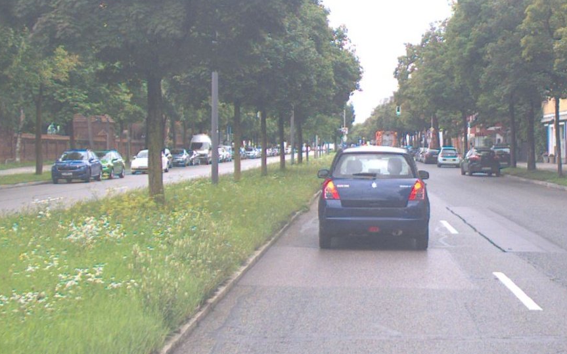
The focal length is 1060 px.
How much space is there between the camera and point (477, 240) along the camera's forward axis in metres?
17.5

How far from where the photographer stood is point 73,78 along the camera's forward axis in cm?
6258

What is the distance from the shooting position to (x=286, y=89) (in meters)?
36.0

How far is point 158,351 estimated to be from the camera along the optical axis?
289 inches

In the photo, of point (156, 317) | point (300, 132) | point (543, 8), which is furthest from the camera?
point (300, 132)

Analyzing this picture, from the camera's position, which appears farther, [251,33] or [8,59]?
[8,59]

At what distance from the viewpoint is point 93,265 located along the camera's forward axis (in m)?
9.89

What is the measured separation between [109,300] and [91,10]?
12.2m

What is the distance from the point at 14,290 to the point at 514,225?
1361cm

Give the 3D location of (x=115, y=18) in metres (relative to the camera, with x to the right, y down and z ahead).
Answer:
(-2.91, -2.66, 18.90)

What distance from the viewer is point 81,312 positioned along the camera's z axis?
7.27 metres

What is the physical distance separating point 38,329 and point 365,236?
9.55m

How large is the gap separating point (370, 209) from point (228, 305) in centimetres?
505

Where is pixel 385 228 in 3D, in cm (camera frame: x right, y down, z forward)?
(144, 70, 1493)

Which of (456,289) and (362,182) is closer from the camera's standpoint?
(456,289)

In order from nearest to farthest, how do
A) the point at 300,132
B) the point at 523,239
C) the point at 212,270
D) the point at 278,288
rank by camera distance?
the point at 212,270 < the point at 278,288 < the point at 523,239 < the point at 300,132

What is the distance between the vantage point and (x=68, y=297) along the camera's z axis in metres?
7.71

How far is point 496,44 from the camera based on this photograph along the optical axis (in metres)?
45.6

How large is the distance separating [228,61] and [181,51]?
0.99 m

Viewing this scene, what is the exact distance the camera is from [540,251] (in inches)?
614

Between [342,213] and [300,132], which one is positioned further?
[300,132]

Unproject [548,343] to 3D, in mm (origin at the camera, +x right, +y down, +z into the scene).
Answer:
(2061, 1238, 8135)

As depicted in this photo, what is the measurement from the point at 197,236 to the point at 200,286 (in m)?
3.76
